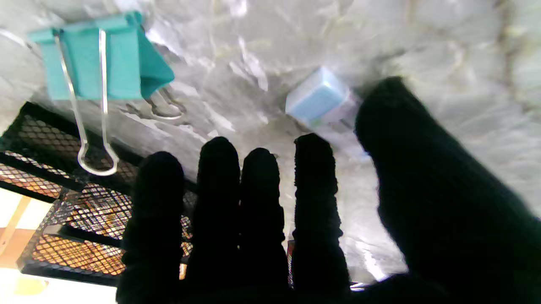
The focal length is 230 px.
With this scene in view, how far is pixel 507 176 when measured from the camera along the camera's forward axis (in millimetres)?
122

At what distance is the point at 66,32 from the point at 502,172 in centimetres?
21.1

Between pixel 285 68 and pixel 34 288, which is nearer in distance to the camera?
pixel 285 68

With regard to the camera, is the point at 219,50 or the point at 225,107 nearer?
the point at 219,50

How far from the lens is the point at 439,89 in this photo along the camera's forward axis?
0.084 metres

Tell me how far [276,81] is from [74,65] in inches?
3.11

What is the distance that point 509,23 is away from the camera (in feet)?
0.202

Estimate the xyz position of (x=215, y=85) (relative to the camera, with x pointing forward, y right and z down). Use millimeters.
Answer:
(103, -22, -30)

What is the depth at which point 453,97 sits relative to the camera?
86mm

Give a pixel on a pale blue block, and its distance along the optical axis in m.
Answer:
(318,95), 0.088 m

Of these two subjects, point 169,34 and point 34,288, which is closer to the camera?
point 169,34

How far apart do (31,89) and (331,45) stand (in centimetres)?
16.7

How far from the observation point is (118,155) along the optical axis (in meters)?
0.178

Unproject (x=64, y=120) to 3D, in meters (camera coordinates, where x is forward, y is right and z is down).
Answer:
(0.155, -0.136, -0.023)

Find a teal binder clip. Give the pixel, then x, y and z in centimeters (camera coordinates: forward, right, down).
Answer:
(102, 58), at (8.1, -5.8, -3.4)

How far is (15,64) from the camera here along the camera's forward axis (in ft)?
0.376

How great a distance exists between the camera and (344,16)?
0.223 ft

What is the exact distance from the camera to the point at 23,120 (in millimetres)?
143

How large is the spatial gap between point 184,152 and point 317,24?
0.128 metres
